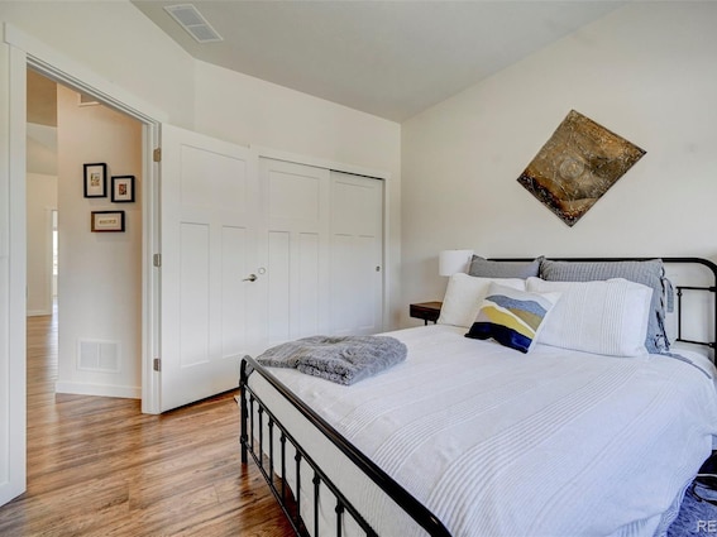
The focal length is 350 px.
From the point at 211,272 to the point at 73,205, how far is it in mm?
1300

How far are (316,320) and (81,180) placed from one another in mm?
2303

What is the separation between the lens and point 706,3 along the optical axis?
186 cm

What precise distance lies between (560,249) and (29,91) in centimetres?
512

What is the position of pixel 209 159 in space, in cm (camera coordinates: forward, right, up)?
(277, -114, 83)

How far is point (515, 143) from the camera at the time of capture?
112 inches

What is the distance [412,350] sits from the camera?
178cm

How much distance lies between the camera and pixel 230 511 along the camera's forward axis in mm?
1551

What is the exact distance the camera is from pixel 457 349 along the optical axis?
178 cm

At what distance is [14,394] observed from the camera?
65.3 inches

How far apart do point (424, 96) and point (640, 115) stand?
6.12ft

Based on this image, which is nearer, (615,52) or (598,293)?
(598,293)

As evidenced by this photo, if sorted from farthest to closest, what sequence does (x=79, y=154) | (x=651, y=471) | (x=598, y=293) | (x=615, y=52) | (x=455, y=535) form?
1. (x=79, y=154)
2. (x=615, y=52)
3. (x=598, y=293)
4. (x=651, y=471)
5. (x=455, y=535)

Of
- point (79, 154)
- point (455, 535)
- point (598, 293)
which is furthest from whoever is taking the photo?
point (79, 154)

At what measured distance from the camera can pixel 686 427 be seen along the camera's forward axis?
47.5 inches

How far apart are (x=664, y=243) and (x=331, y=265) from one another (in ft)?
8.94

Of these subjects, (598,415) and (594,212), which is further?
(594,212)

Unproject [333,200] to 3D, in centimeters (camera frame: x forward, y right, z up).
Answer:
(375, -26, 72)

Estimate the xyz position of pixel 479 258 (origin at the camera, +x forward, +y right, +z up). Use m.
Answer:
(2.85, 1.00, 0.08)

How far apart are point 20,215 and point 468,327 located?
8.00ft

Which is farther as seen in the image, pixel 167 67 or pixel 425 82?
pixel 425 82

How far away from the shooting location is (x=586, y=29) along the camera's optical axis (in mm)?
2369

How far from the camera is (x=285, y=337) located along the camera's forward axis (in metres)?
3.45
